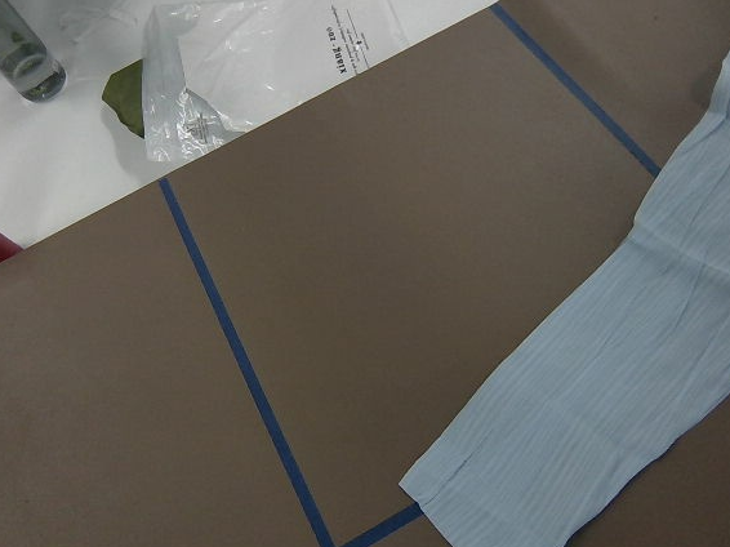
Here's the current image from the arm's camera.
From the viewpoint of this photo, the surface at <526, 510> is 17.3in away.
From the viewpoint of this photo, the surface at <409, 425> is 18.9in away.
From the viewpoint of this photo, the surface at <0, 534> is 19.2in away.
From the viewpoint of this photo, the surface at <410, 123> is 23.7in away.
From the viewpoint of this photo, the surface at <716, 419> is 17.6in away.
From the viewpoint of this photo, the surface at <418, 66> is 24.8in away.
